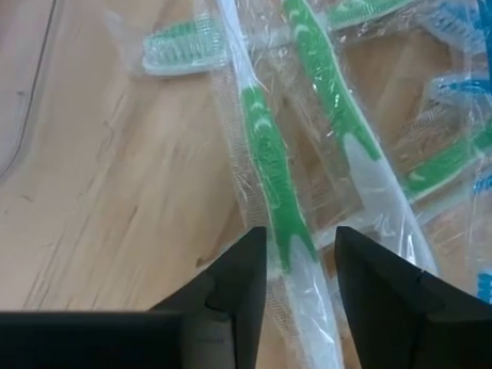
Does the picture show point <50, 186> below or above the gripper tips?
above

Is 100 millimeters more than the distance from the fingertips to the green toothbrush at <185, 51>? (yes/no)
yes

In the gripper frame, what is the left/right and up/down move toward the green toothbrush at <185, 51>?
42 millimeters to the left, 57 millimeters up

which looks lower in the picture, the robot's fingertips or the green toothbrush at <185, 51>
the robot's fingertips

